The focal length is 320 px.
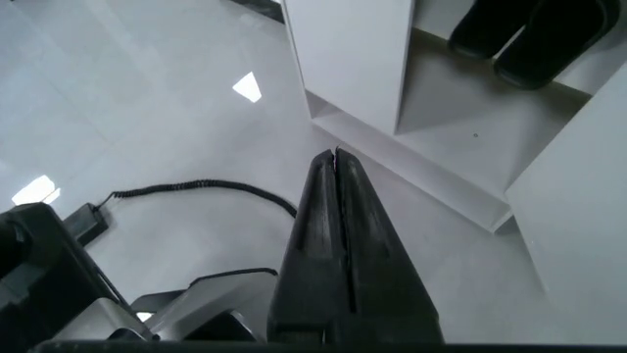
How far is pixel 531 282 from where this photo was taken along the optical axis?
24.15 inches

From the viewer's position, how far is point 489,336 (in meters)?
0.605

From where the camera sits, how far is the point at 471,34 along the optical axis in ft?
1.505

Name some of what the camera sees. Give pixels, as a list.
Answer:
- black coiled cable (196, 184)

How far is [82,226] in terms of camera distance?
0.896 meters

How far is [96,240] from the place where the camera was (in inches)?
36.02

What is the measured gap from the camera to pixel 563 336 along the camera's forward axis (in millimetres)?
583

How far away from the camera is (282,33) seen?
3.601ft
